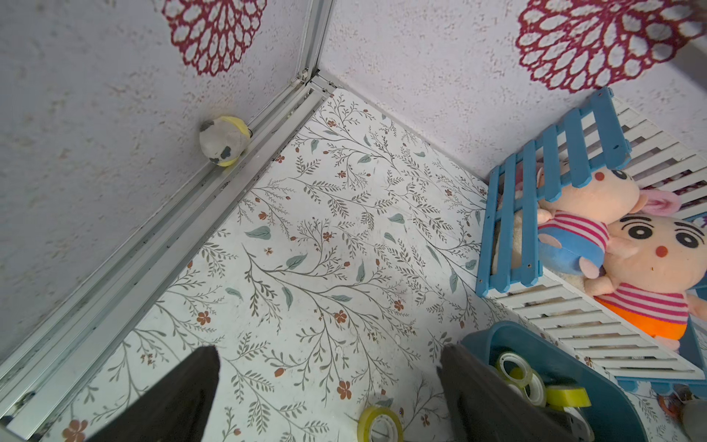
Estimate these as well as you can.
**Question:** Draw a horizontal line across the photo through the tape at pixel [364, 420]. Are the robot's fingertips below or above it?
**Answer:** above

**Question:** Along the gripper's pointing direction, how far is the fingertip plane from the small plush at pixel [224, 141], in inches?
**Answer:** 11.5 inches

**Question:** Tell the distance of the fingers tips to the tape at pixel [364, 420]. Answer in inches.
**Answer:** 9.4 inches

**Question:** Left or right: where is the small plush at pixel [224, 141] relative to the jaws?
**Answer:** left

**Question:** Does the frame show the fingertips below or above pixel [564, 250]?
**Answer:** below

